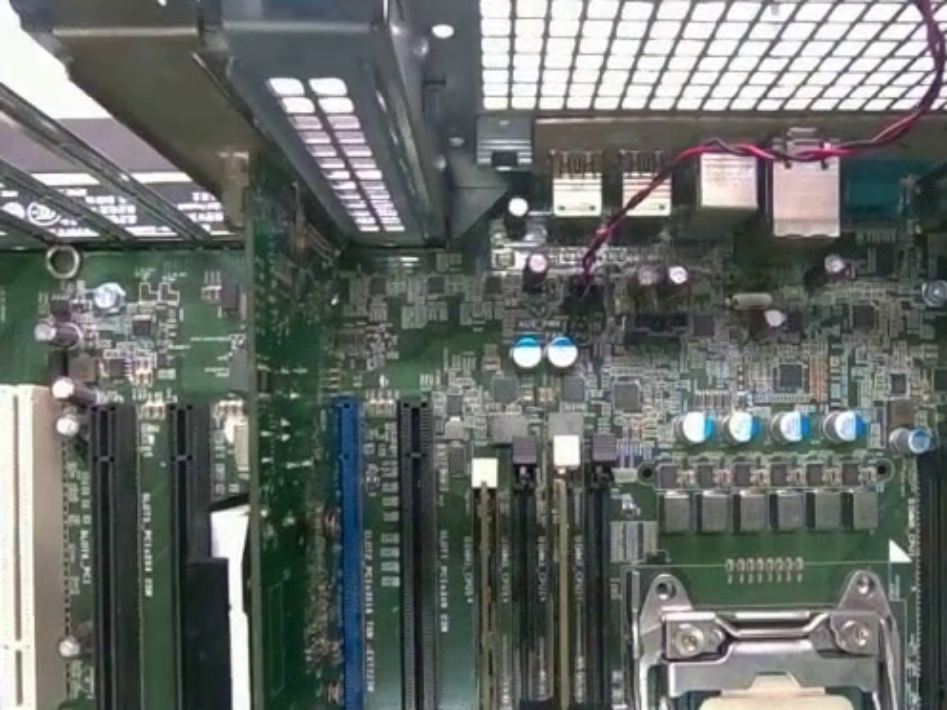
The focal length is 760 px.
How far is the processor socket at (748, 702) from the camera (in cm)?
20.9
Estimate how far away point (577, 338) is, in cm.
20.9
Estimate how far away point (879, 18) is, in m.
0.13
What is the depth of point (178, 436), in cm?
19.9
